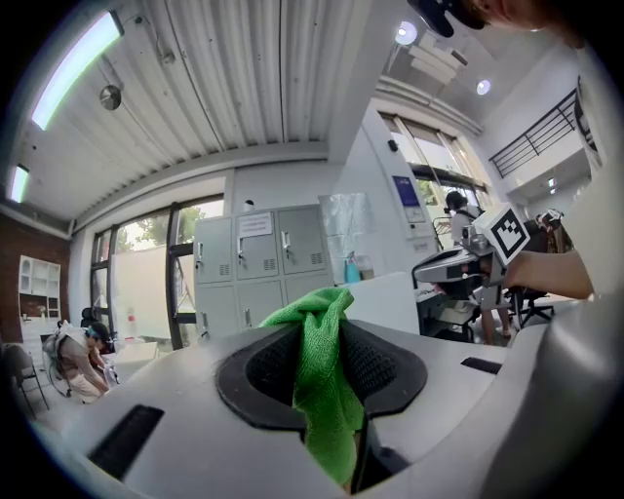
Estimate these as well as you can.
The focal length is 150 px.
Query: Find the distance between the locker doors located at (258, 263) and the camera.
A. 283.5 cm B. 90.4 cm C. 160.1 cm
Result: B.
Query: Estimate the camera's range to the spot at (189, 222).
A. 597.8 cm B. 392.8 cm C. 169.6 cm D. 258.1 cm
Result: C.
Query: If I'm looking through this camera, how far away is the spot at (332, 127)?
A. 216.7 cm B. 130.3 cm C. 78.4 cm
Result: B.
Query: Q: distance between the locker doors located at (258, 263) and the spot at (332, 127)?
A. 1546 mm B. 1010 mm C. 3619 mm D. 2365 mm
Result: A.
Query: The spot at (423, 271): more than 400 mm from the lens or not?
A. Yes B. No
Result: B.
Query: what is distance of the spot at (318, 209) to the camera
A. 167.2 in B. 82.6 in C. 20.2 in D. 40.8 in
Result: D.
